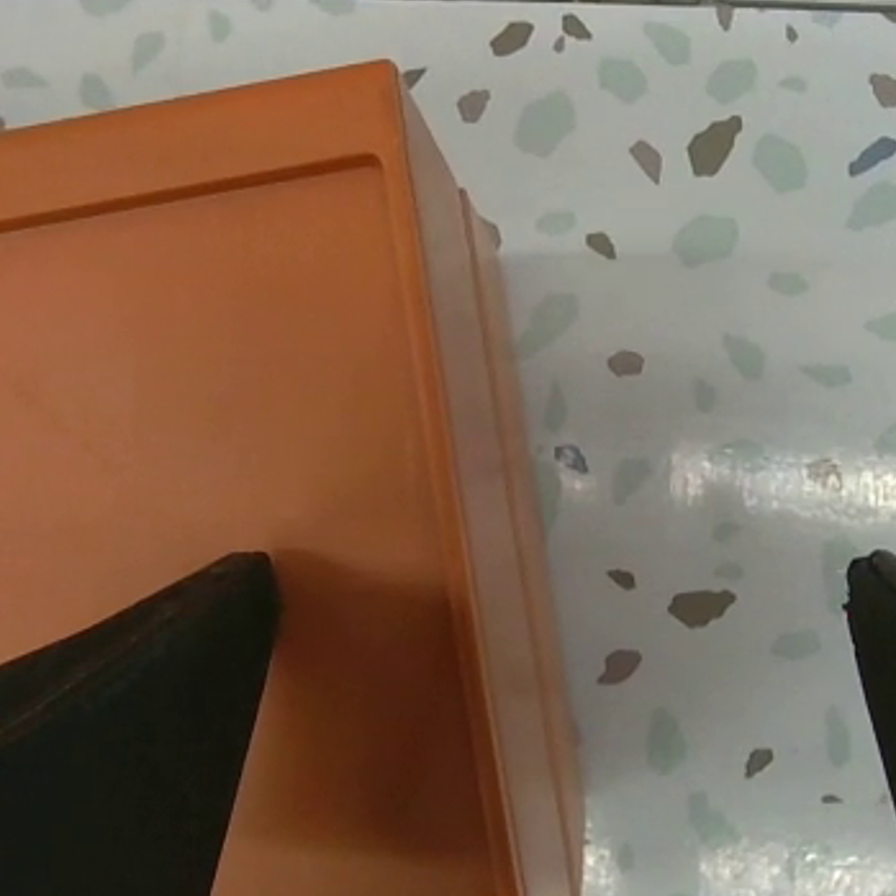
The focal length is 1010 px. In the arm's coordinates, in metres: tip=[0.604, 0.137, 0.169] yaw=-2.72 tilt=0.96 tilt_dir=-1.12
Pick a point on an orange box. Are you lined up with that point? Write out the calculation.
Orange box: at (129, 345)
Going straight down, the gripper lands at: (584, 552)
Gap right in the picture ~ -0.064 m
Gap up in the picture ~ 0.034 m
Picture right, in the arm's axes = (cos(yaw), sin(yaw)) = (cos(-2.72), sin(-2.72)) = (-0.912, -0.409)
Picture up, in the arm's axes = (-sin(yaw), cos(yaw)) = (0.409, -0.912)
Move = gap right * picture right + gap up * picture up = -0.064 * (-0.912, -0.409) + 0.034 * (0.409, -0.912) = (0.072, -0.005) m
New position = tip + move = (0.604, 0.137) + (0.072, -0.005) = (0.676, 0.132) m
Distance to move = sqrt(0.072**2 + (-0.005)**2) = 0.072 m
Lined up (within 0.02 m)? 0.072 >= 0.02, so no
